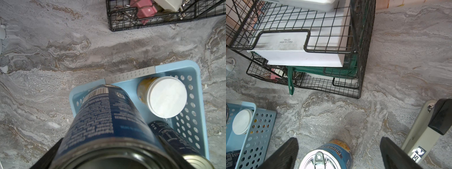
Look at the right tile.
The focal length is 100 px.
end effector approach offset of the stapler located at (426, 136): 7 cm
the stapler located at (426, 136) offset left or right of the jaws: 16 cm right
